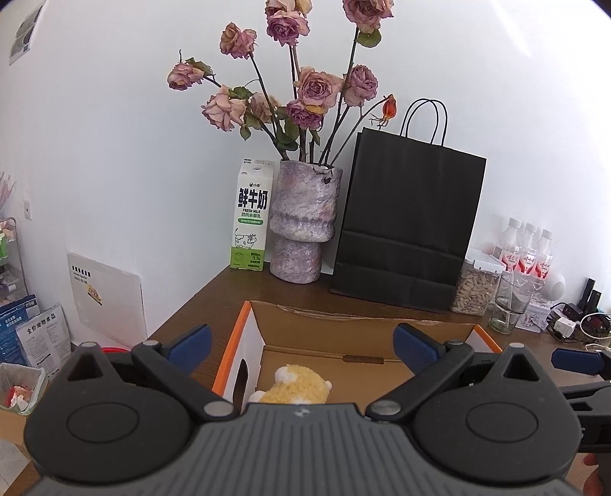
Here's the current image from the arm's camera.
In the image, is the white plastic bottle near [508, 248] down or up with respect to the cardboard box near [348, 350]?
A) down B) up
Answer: B
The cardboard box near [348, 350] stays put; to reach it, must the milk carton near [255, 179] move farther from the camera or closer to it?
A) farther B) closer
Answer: B
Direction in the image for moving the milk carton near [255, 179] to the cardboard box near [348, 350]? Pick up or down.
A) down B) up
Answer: A
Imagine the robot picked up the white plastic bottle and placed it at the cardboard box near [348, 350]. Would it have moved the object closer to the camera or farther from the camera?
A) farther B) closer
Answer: B
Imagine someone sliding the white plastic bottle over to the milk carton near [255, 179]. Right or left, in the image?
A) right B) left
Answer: B
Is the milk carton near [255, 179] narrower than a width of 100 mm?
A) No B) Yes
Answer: B
